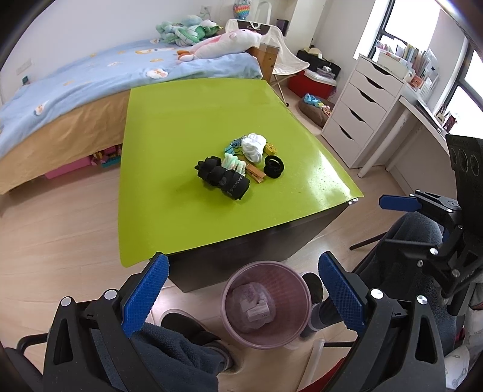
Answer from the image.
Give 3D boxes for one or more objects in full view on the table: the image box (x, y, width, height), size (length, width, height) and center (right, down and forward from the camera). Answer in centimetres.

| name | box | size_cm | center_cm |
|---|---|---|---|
| black tape roll | [263, 155, 21, 24] | [3.8, 3.5, 2.1] | [5.6, -5.0, 32.3] |

